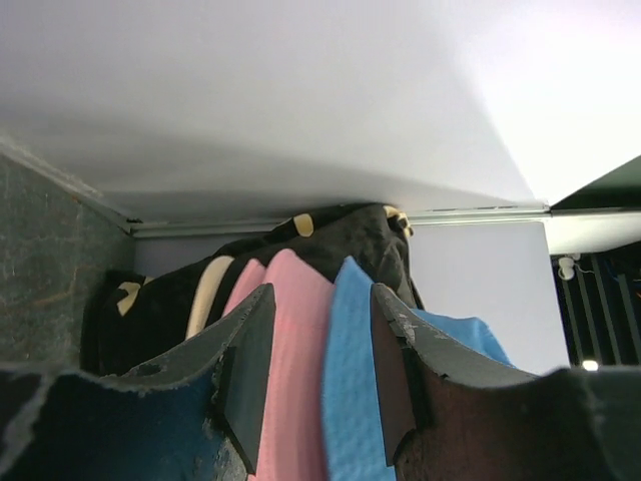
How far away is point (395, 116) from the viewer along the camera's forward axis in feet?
1.550

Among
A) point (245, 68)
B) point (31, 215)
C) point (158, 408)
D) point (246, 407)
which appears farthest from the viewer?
point (31, 215)

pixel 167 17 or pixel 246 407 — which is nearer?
pixel 246 407

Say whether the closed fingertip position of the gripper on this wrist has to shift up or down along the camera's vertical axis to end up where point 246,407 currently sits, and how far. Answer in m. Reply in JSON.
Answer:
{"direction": "down", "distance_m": 0.021}

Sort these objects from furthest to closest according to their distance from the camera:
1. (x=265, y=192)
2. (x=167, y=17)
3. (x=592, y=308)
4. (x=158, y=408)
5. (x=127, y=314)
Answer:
1. (x=592, y=308)
2. (x=265, y=192)
3. (x=127, y=314)
4. (x=167, y=17)
5. (x=158, y=408)

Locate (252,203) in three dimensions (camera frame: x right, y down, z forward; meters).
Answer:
(-0.140, -0.068, 0.741)

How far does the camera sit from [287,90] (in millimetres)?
405

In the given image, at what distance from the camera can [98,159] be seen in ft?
1.694

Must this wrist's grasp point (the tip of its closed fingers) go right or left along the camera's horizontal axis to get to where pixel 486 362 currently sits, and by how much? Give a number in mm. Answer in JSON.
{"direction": "right", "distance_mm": 34}

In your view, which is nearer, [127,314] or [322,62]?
[322,62]

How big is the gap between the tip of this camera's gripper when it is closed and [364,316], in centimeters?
10.8

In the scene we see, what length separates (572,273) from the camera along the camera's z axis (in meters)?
2.222

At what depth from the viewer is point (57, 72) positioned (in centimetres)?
35.0

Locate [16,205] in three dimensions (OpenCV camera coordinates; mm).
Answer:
(-379, -41, 472)

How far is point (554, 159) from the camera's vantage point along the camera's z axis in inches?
25.72

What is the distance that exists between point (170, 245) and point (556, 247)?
1.741 meters

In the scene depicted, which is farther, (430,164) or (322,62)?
(430,164)

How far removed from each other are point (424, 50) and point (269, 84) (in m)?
0.153

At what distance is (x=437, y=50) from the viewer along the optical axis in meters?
0.367

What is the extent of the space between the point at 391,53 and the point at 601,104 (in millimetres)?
319

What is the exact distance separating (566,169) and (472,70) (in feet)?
1.388

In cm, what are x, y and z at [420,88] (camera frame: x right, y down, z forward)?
(10.1, -16.4, 42.2)

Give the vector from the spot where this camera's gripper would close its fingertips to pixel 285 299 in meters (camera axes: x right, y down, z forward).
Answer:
(-0.023, 0.018, 0.097)

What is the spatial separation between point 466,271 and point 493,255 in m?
0.077

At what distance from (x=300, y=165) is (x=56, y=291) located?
0.389 meters

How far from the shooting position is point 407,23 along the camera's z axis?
0.332 m

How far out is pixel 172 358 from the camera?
0.262 feet
